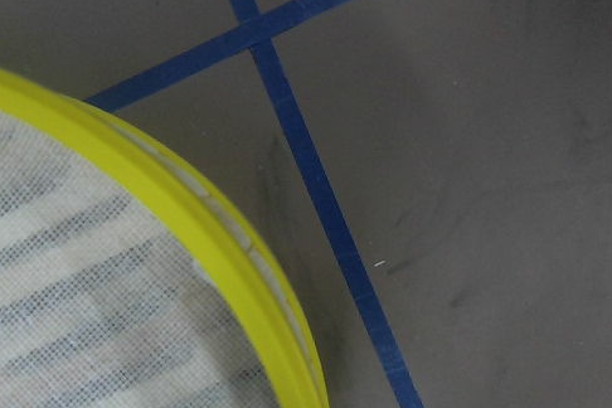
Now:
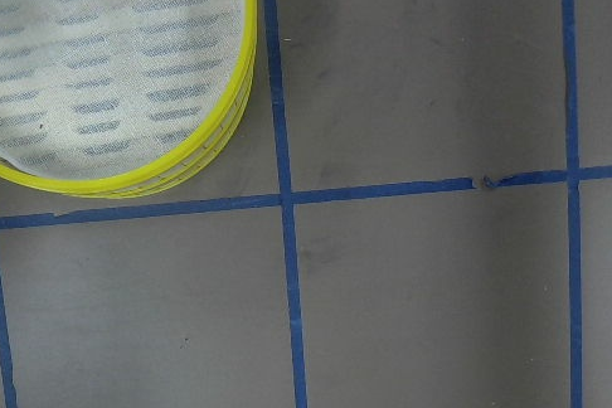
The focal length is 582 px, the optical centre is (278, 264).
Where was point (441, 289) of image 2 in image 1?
out of view
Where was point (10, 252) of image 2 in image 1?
out of view
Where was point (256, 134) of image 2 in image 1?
out of view
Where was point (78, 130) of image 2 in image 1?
out of view
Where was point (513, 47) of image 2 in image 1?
out of view
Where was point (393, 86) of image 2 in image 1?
[588, 277]
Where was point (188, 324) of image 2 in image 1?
out of view
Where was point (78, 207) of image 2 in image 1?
out of view
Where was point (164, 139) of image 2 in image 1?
out of view
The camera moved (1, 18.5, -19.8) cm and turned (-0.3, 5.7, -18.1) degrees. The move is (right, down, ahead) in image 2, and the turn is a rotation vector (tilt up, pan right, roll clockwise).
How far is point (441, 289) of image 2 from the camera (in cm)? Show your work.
Same point in image 1: out of view, so can't triangulate
Depth by eye ≈ 48.7 cm
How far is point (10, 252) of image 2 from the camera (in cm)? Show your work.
Same point in image 1: out of view, so can't triangulate
Depth by eye ≈ 47.4 cm
